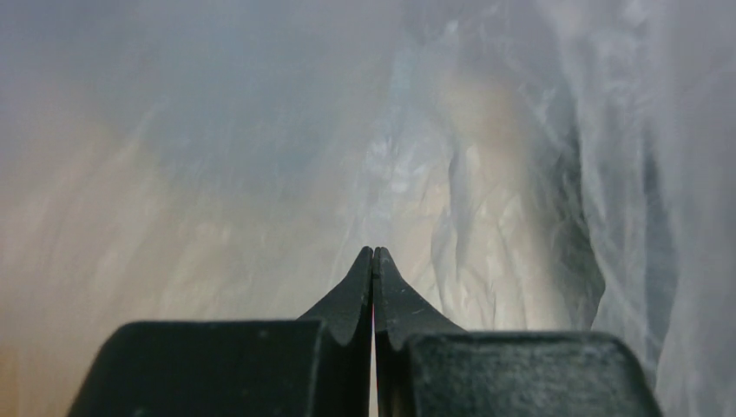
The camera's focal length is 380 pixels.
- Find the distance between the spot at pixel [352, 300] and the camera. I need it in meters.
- 0.093 meters
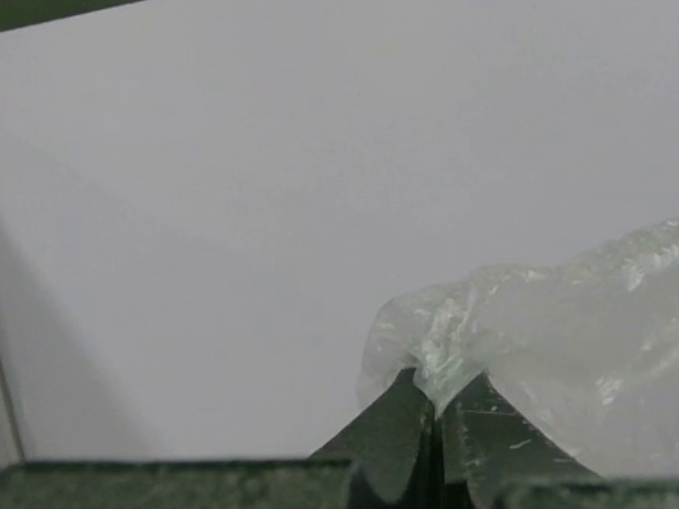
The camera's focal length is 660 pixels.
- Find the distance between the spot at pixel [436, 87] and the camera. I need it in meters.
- 0.542 meters
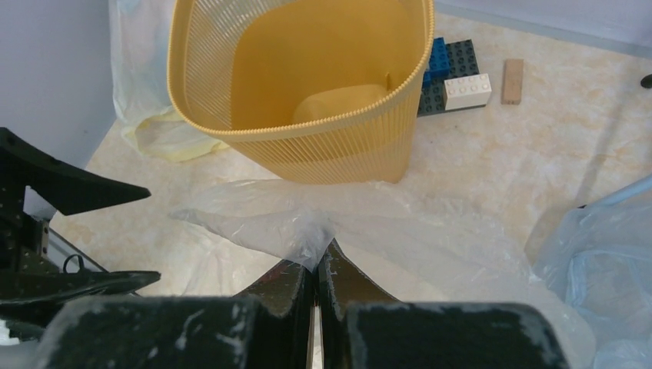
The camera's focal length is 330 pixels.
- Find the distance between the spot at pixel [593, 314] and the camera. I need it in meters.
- 0.391 meters
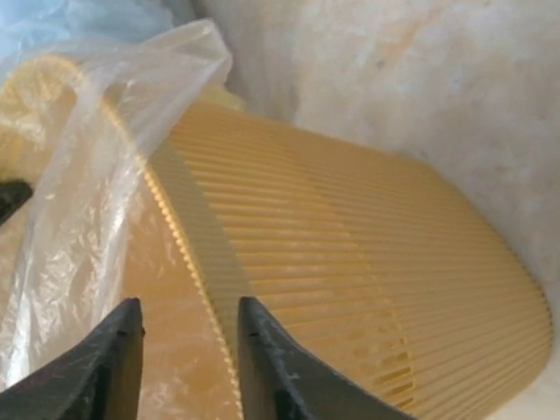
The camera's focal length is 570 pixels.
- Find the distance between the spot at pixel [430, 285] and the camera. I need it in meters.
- 0.279 meters
